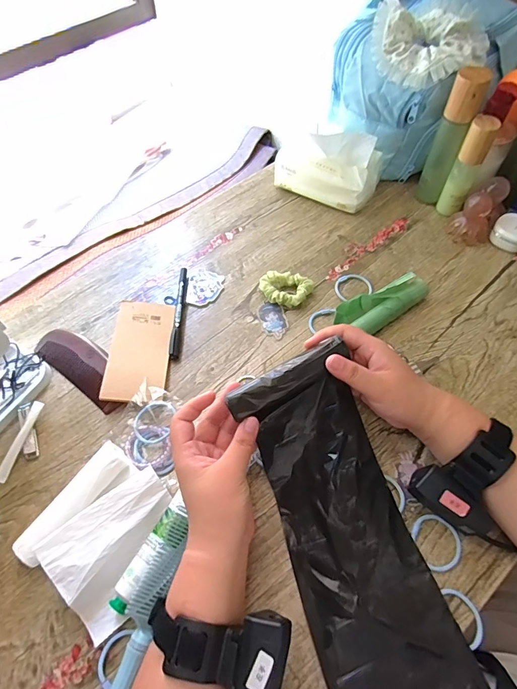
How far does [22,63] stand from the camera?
0.936 meters

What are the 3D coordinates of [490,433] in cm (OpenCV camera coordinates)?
(21.1, 8.2, 35.9)

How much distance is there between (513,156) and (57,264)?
2.589 ft

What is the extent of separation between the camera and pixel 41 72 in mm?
967

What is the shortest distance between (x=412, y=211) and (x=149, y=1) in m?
0.963

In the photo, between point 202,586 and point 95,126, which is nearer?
point 202,586

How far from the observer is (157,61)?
1.138 metres

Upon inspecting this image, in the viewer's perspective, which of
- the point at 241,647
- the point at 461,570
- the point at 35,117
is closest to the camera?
the point at 241,647

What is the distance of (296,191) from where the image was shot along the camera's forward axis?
2.056 ft

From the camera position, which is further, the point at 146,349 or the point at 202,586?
the point at 146,349

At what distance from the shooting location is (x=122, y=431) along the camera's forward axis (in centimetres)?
44.0

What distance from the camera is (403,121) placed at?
554 mm

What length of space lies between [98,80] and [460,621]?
4.339ft

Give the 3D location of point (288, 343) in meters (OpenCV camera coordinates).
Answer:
(0.038, -0.001, 0.495)

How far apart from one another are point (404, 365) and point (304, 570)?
21.6cm

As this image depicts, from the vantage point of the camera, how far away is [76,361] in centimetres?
48.8

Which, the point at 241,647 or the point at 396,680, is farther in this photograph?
the point at 396,680

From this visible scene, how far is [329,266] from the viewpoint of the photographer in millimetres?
559

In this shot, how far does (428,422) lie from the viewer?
0.371 meters

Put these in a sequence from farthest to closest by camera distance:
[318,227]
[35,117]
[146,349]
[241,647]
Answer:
[35,117]
[318,227]
[146,349]
[241,647]

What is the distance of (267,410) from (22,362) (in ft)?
1.064

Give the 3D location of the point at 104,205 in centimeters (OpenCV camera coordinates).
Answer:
(-35.1, -31.7, 89.9)

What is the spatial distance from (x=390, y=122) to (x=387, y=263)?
205mm
